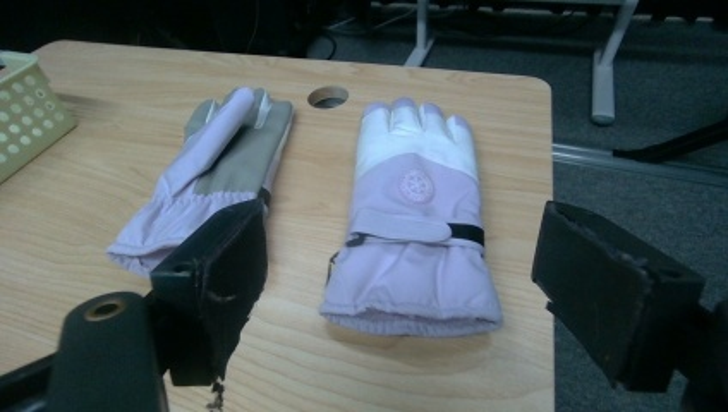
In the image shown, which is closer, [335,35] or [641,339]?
[641,339]

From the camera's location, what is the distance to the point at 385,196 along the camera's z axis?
287 millimetres

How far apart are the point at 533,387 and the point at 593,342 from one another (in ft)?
0.583

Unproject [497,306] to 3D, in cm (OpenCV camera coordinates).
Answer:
(8.2, 6.2, 22.8)

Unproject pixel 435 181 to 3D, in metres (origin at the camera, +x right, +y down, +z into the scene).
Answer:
(0.058, -0.020, 0.301)

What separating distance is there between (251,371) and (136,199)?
0.725 ft

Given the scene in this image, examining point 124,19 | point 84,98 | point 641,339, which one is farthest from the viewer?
point 124,19

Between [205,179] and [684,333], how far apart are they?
0.330 m

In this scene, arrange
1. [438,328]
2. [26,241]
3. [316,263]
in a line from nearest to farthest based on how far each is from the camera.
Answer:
[438,328], [316,263], [26,241]

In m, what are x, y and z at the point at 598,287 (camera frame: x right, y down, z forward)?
(0.046, 0.016, 0.072)

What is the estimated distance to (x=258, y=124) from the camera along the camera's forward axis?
1.258ft

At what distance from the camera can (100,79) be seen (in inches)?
20.93

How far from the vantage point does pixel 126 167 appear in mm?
396

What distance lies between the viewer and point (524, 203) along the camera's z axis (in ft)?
1.039

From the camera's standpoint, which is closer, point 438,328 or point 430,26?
point 438,328

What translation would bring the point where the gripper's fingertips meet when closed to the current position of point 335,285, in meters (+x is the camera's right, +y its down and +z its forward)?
(-0.027, 0.047, 0.137)

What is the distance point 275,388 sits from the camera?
0.768 ft

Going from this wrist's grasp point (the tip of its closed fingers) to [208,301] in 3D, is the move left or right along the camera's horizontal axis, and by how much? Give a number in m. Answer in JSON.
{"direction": "left", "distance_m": 0.037}

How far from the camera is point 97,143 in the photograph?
16.92 inches

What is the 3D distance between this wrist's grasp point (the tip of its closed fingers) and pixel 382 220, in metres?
0.157

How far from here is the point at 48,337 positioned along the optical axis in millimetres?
272

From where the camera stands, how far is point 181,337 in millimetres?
67

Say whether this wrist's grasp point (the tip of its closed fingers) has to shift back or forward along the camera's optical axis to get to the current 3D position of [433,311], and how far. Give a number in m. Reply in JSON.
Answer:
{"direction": "forward", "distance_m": 0.114}

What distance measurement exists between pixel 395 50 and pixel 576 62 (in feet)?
2.580

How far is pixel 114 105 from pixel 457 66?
1.442 metres

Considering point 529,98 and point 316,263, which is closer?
point 316,263

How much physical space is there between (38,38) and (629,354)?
149.2cm
